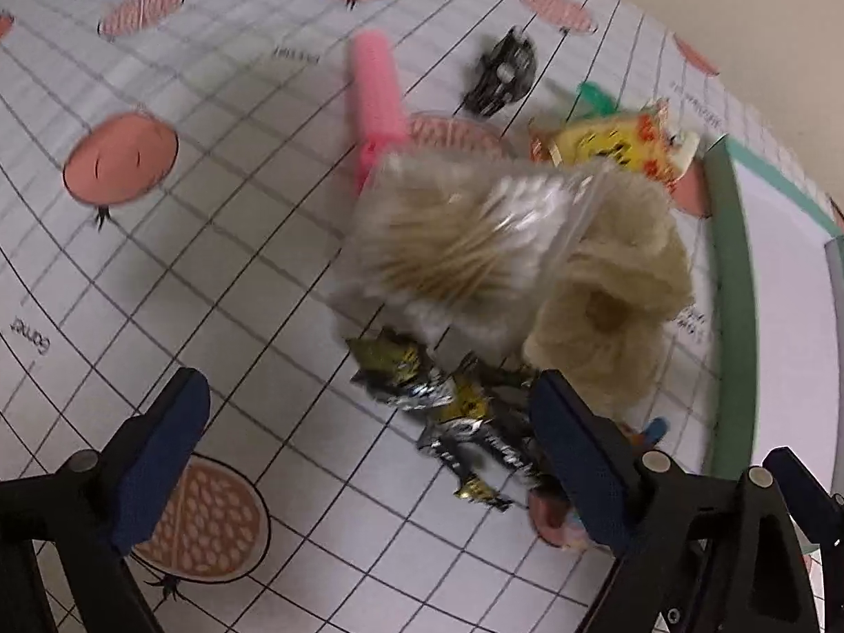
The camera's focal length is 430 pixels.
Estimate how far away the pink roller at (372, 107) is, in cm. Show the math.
Real size ≈ 2.4 cm
Edges: (356, 109), (402, 106)
Apparent size = √((402 − 356)² + (109 − 106)²) = 46 px
Depth = focal length × real size / apparent size = 430 × 2.4 / 46 = 22.4 cm
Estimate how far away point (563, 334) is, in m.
0.165
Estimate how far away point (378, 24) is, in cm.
25.2
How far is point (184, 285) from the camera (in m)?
0.174
